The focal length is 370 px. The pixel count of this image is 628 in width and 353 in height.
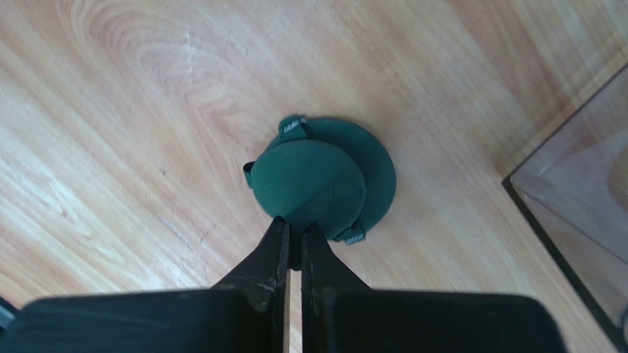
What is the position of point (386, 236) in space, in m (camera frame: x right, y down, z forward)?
(0.030, 0.025, 0.155)

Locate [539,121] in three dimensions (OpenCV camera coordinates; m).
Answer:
(0.077, -0.019, 0.130)

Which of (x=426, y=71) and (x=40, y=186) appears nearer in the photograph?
(x=426, y=71)

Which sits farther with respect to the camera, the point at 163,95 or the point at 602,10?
the point at 163,95

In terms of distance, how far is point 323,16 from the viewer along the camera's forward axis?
0.399 feet

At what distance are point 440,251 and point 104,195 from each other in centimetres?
14.8

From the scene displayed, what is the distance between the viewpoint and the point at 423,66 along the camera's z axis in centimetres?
12.5

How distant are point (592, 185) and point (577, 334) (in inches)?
3.01

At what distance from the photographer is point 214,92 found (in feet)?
0.44

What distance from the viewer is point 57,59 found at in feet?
0.44

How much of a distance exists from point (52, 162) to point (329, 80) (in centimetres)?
12.4

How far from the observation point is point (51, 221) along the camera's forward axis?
0.554 ft

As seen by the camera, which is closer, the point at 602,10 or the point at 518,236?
the point at 602,10

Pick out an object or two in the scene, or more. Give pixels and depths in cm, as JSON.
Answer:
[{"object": "compact", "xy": [309, 184], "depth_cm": 13.1}]

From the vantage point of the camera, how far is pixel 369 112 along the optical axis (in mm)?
134

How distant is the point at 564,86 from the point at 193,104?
0.13 m

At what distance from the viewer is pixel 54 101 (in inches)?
5.62

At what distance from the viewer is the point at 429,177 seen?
0.14 m
